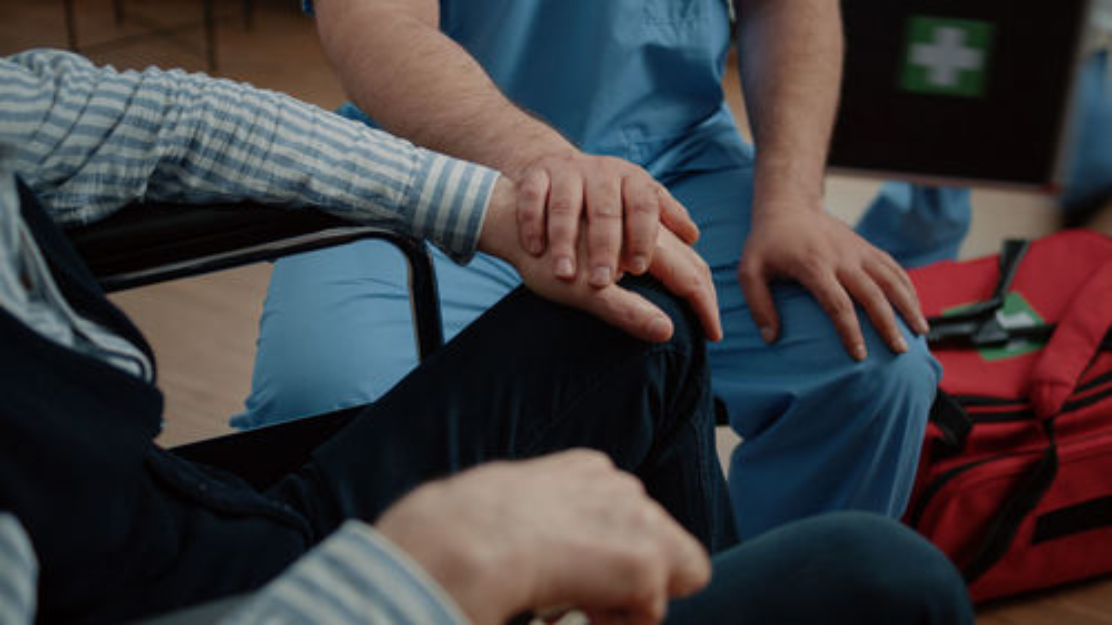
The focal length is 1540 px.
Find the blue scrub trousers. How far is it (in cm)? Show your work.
Position in the image: (761, 388)
Edge pixels: (267, 308), (928, 408)
Span in pixels = √((928 - 267)² + (408 - 308)²) = 669 px
Actual span ≈ 56.1 cm
Distance from the camera = focal length × actual span / span in pixels = 1540 × 56.1 / 669 = 129.1 cm
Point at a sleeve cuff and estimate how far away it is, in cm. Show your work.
Position in the image: (450, 203)
Edge pixels: (441, 154), (461, 263)
Span in pixels = √((461 - 441)² + (263 - 154)²) = 111 px
Actual span ≈ 8.0 cm
Distance from the camera = focal length × actual span / span in pixels = 1540 × 8.0 / 111 = 111.0 cm
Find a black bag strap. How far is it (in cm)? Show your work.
Position in the image: (1015, 510)
Edge pixels: (968, 583), (1053, 421)
Span in pixels = √((1053 - 968)² + (583 - 421)²) = 183 px
Actual span ≈ 17.3 cm
Distance from the camera = focal length × actual span / span in pixels = 1540 × 17.3 / 183 = 145.6 cm
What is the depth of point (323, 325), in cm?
127.3
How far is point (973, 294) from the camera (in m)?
1.608
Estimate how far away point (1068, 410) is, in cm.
146.3
